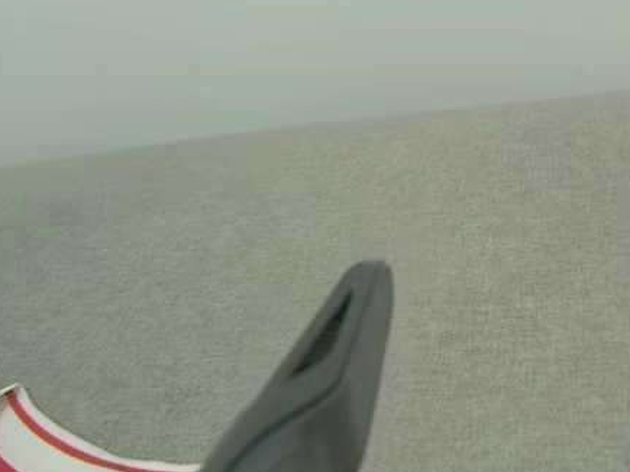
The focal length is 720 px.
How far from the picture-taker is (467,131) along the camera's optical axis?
1.478ft

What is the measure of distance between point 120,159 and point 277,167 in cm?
14.9

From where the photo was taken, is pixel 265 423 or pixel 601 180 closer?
pixel 265 423

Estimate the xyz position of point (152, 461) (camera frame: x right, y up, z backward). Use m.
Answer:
(-0.062, -0.089, -0.306)

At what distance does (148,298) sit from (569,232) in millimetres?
217

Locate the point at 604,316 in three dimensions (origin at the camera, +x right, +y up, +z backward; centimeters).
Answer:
(11.8, -3.3, -27.6)

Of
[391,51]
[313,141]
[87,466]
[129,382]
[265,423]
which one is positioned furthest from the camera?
[391,51]

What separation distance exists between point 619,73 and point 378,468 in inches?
18.23

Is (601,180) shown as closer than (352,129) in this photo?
Yes

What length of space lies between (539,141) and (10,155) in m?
0.644

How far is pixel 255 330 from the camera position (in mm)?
347

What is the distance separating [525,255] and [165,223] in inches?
8.93

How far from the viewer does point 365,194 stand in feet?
1.363

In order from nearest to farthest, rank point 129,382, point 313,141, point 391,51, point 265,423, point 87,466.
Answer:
point 265,423
point 87,466
point 129,382
point 313,141
point 391,51

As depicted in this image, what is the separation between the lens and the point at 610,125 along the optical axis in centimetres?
40.3

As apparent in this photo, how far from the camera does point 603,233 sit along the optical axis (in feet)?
1.041

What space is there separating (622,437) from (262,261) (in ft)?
0.705

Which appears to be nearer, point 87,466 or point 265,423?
point 265,423

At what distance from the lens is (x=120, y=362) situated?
363 millimetres

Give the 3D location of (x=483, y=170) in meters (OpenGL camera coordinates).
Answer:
(0.094, 0.039, -0.398)

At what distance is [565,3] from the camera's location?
566 millimetres

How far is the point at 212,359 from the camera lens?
1.126 feet

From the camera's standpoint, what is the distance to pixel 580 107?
1.451 feet
